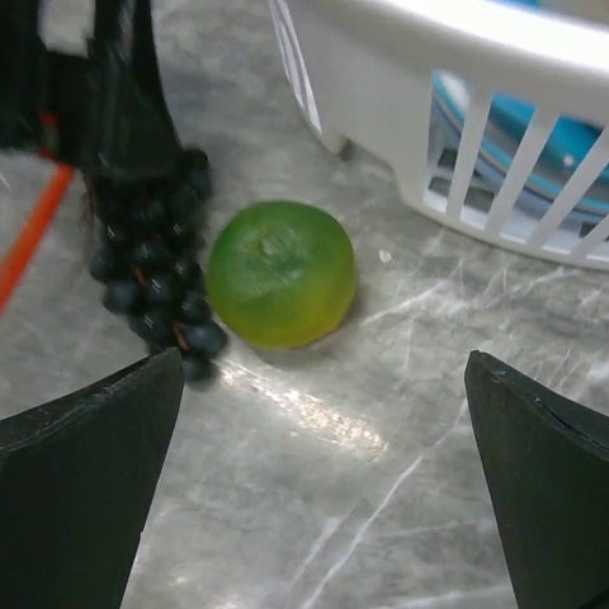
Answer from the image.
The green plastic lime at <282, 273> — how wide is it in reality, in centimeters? I'd put it at 7 centimeters.
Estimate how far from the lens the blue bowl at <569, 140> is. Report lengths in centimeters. Roughly 20 centimeters.
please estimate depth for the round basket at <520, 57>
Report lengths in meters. The round basket at <520, 57> sits about 0.13 meters away.
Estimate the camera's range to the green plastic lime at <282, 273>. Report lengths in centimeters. It's 23 centimeters away.
